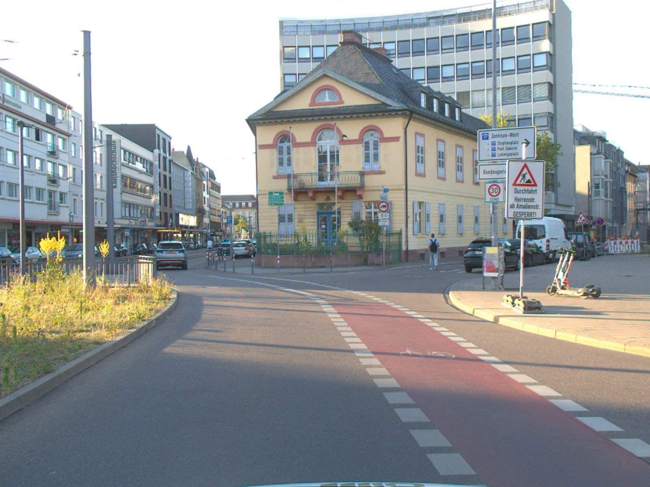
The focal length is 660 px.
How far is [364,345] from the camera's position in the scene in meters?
10.4

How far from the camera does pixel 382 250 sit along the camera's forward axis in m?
37.9

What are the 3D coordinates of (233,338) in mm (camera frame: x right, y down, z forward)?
(-1533, 1518, 11021)

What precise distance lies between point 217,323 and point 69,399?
639cm

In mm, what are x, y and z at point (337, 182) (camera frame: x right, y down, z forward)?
(714, -3390, 37915)

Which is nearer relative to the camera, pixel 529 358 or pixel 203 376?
pixel 203 376

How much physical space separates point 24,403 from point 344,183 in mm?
35397

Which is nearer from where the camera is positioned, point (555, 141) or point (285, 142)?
point (285, 142)

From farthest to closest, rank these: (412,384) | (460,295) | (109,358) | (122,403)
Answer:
(460,295)
(109,358)
(412,384)
(122,403)

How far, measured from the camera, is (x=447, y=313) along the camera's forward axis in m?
15.5

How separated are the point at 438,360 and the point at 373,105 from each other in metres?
32.7

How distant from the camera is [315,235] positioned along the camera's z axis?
1635 inches

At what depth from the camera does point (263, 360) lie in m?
8.95

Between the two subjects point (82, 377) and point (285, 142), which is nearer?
point (82, 377)

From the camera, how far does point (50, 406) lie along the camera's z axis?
6.35 meters

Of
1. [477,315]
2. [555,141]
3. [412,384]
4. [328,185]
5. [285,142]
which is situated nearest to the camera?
[412,384]

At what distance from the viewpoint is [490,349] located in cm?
1017

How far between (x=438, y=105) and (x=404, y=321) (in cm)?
3607

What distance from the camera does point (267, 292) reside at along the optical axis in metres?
20.8

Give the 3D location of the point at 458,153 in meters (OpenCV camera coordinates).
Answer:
(9.75, -6.32, 47.82)

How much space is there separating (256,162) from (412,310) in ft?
92.3

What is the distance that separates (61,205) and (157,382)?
68.9 m

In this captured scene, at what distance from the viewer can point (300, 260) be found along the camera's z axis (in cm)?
3441
